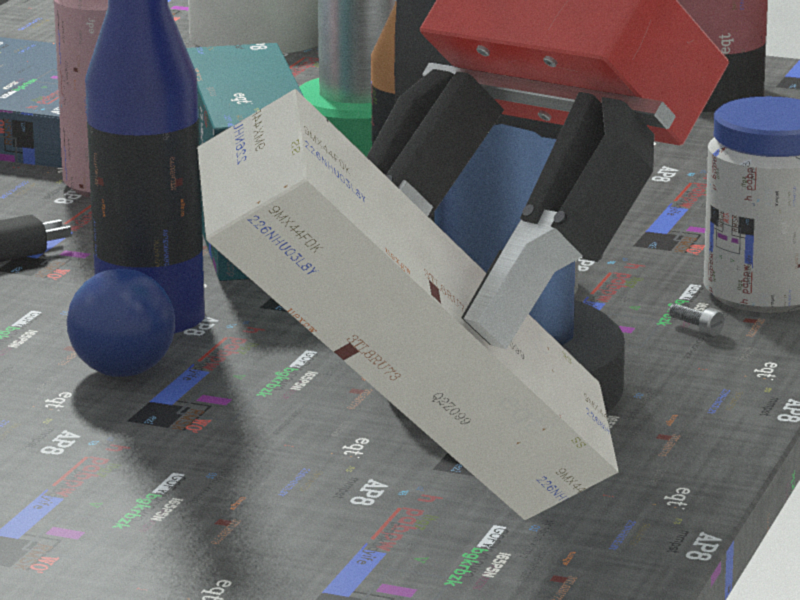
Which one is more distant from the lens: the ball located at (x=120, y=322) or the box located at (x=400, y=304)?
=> the ball
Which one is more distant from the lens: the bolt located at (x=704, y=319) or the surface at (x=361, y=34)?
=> the surface at (x=361, y=34)
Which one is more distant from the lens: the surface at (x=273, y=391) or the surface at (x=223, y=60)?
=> the surface at (x=223, y=60)
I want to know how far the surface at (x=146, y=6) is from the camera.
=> 1.53 m
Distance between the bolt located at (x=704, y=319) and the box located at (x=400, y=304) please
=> 0.61 m
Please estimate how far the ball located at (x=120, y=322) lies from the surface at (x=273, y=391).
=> 0.09 m
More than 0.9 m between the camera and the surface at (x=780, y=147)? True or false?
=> true
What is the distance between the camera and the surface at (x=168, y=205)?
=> 1.56 m
